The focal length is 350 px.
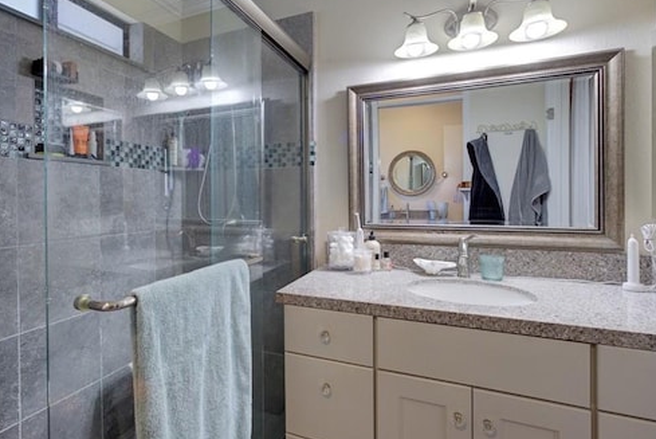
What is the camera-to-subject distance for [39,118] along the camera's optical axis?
3.70ft

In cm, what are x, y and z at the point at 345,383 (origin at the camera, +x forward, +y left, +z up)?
(121, -5, -55)

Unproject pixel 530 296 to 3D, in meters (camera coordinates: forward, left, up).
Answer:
(1.31, -0.70, -0.26)

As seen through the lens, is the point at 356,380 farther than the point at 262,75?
No

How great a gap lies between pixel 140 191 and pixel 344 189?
3.13ft

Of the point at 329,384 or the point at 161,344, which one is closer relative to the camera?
the point at 161,344

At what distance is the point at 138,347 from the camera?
791 millimetres

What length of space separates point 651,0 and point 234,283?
181 centimetres

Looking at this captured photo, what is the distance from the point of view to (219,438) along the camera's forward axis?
1.05 m

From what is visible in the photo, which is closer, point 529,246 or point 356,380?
point 356,380

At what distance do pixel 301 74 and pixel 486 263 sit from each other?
1251mm

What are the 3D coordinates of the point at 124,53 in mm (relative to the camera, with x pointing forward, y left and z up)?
(1235, 794, 647)

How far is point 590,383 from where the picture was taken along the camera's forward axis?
997 millimetres

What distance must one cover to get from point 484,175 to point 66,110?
1.57 meters

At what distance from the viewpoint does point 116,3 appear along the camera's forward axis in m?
1.19

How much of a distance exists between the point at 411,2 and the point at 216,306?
5.16 ft

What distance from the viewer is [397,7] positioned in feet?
5.32

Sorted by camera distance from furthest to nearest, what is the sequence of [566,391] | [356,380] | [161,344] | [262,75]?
[262,75]
[356,380]
[566,391]
[161,344]

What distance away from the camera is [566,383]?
1014 millimetres

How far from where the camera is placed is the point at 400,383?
1150 mm

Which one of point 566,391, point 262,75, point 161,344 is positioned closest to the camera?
point 161,344

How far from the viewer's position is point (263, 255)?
57.1 inches

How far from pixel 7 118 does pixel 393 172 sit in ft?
4.97
